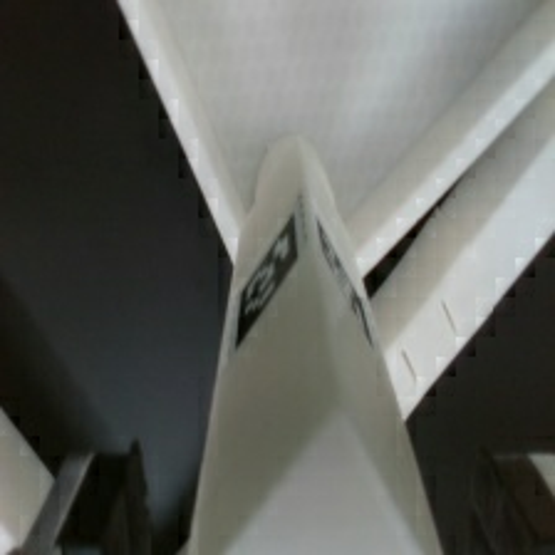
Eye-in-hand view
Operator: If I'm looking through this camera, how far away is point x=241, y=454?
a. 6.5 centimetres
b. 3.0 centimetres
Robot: a. 6.5 centimetres
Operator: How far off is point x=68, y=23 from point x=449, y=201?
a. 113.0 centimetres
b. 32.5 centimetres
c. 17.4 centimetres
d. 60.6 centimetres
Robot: c. 17.4 centimetres
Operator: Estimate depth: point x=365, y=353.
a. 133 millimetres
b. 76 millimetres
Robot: b. 76 millimetres
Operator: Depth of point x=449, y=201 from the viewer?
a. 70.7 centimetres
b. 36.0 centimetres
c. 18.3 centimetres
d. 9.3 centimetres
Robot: c. 18.3 centimetres
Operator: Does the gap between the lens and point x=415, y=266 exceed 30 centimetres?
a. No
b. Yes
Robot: a. No
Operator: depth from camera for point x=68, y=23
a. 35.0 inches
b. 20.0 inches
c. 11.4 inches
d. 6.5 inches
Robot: d. 6.5 inches
